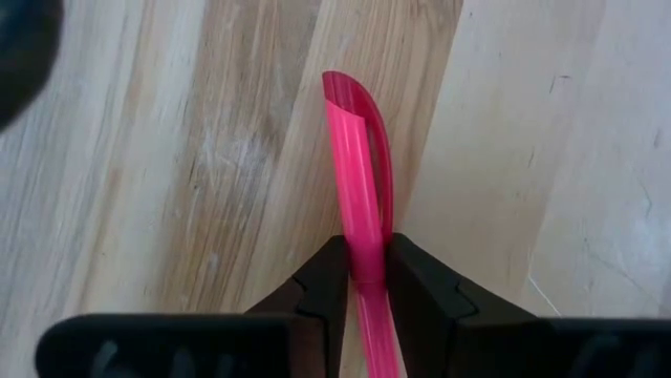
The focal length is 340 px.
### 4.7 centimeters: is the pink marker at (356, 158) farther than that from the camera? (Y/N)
Y

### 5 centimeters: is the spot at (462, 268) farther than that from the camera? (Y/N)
Y

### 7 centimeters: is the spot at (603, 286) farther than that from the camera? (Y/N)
Y

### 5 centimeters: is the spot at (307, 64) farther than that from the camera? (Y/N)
Y

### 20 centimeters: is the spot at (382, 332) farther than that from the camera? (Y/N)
N

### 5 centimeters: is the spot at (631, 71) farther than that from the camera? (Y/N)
Y

